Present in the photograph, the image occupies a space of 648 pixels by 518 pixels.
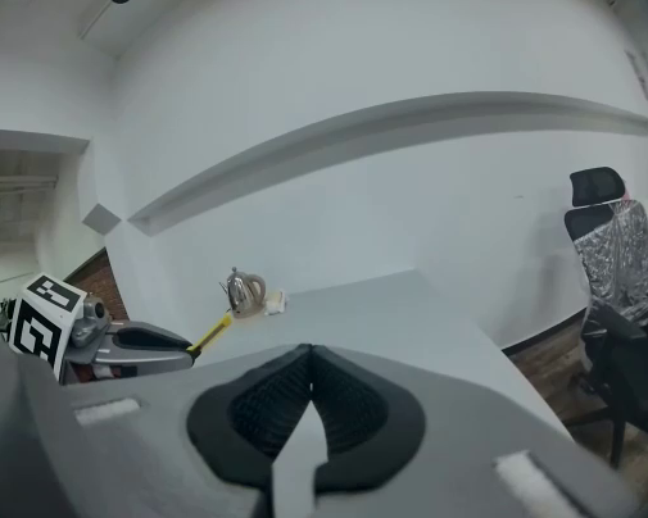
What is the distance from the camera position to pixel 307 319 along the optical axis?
0.667 meters

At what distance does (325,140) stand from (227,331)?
91.3 centimetres

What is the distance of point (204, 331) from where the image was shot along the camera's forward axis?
1.128 m

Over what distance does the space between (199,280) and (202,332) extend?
39.6cm

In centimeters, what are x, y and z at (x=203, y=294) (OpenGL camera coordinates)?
(-73.3, -22.1, -105.5)

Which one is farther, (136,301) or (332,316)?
(136,301)

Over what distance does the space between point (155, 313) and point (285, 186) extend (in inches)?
44.96

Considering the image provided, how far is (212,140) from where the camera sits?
0.689 meters

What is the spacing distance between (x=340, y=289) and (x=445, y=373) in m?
0.600

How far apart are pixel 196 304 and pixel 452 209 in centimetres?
150.5

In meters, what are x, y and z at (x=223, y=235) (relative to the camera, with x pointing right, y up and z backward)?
(-0.527, 0.124, -0.943)

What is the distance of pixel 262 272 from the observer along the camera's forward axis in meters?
0.962

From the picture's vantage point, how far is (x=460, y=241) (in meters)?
0.798

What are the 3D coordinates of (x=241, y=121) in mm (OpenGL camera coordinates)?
(-334, 571, -657)

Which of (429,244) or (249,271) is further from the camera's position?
(249,271)

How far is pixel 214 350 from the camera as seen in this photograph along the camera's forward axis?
58.0 centimetres

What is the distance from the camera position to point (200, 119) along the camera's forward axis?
2.201 feet

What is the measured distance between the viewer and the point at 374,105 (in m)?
0.587

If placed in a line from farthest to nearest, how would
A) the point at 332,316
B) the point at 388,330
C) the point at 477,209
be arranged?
the point at 477,209 > the point at 332,316 > the point at 388,330

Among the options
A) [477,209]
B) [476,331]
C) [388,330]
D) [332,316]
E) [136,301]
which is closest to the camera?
[476,331]

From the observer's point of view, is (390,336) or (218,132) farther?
(218,132)

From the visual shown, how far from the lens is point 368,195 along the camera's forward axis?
0.809m

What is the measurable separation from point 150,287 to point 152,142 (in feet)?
2.871
